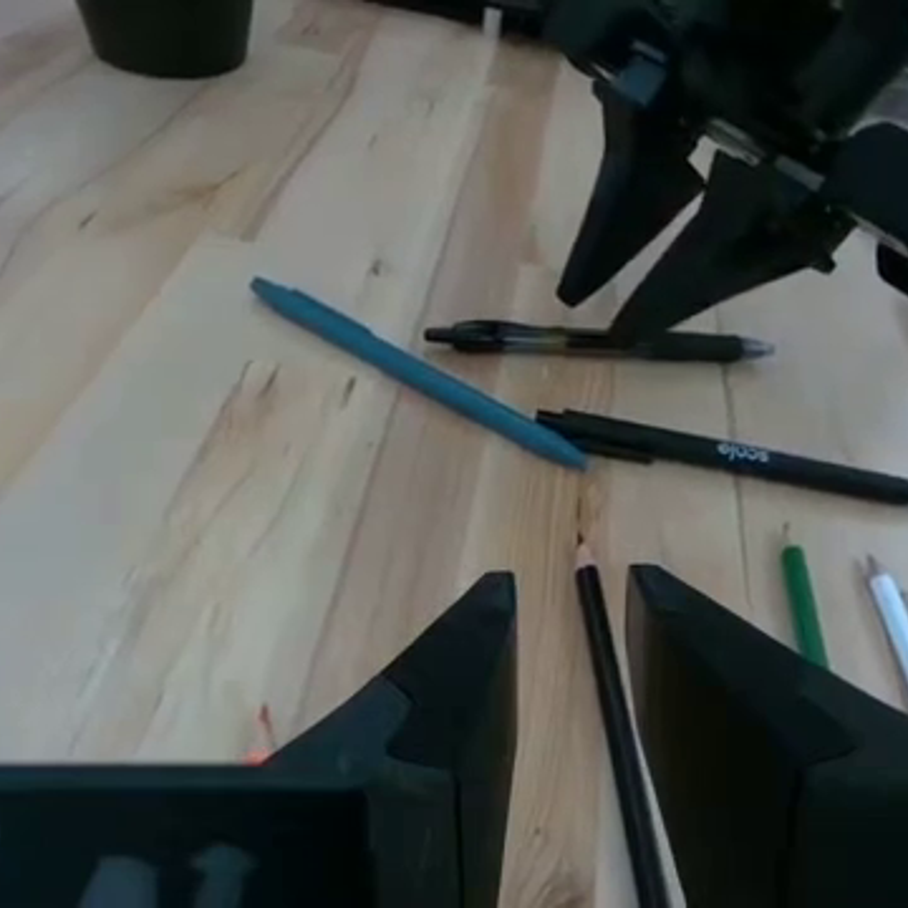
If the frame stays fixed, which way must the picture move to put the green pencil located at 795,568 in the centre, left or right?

left

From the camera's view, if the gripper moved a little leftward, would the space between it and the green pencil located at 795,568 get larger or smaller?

larger

